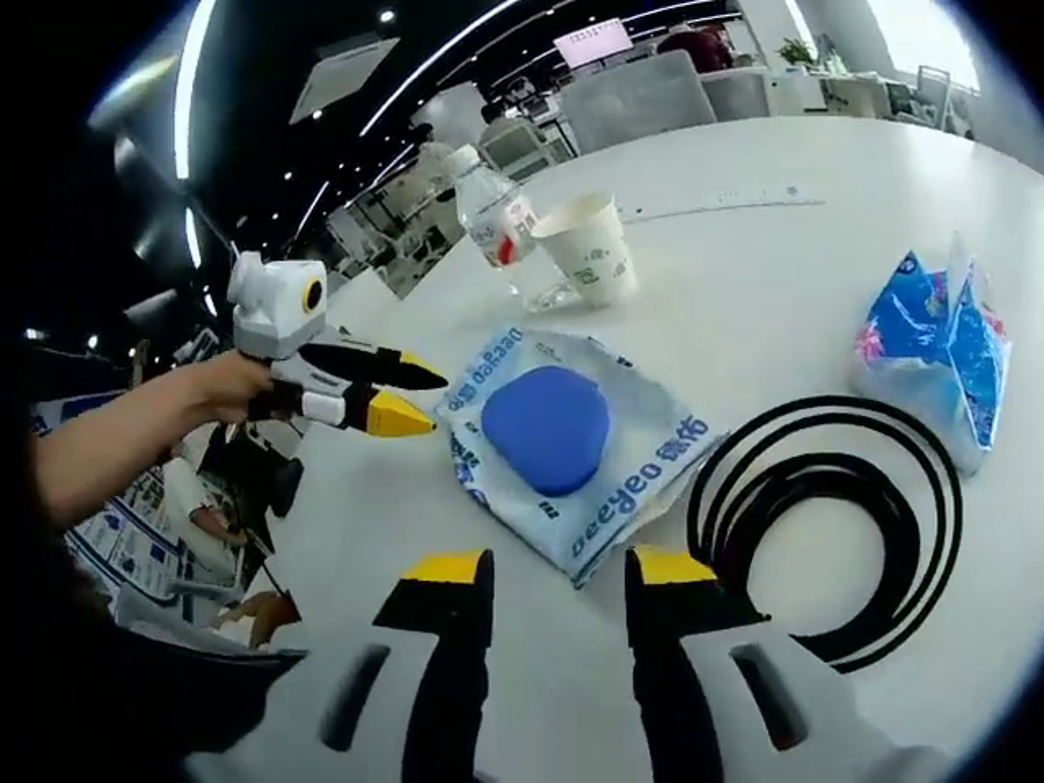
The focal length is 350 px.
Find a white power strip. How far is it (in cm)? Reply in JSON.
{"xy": [734, 204], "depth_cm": 31.2}
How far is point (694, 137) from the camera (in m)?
0.578
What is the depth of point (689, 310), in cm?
24.3
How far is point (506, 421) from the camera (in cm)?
24.5
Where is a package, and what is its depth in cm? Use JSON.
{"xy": [633, 464], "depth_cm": 18.1}
